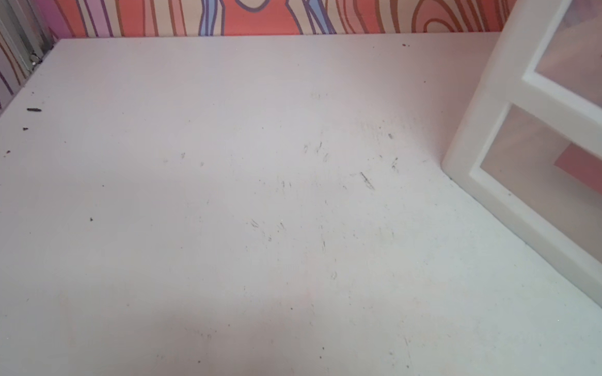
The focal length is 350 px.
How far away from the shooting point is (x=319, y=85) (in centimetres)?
32.8

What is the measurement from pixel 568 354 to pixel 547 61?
13.8 cm

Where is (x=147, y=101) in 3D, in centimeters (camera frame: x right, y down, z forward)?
(-13.8, -7.2, 30.2)

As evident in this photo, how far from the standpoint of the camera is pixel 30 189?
23.0cm

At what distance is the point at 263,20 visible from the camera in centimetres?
41.8

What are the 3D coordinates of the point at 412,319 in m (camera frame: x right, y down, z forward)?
(0.058, 0.066, 0.187)

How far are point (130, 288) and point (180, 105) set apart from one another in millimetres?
166

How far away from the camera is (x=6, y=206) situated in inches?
8.61

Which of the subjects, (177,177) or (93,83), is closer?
(177,177)

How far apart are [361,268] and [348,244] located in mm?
17

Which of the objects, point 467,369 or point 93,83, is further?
point 93,83

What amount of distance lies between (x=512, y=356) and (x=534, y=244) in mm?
71

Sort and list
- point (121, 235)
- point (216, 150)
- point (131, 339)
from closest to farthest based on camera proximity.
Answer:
1. point (131, 339)
2. point (121, 235)
3. point (216, 150)

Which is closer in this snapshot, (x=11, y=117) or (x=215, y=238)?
(x=215, y=238)

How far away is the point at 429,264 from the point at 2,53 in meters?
0.479

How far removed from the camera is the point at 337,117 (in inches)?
11.71

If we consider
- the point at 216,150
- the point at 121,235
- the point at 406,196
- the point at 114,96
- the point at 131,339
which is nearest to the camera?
the point at 131,339

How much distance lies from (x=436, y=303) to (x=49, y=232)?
23.7cm

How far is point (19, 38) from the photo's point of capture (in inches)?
14.97

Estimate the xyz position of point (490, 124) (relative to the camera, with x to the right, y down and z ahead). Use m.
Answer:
(0.111, -0.035, 0.219)

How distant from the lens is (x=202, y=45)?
1.221ft

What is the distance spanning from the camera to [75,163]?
24.9 centimetres

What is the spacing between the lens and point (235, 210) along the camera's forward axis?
0.746ft
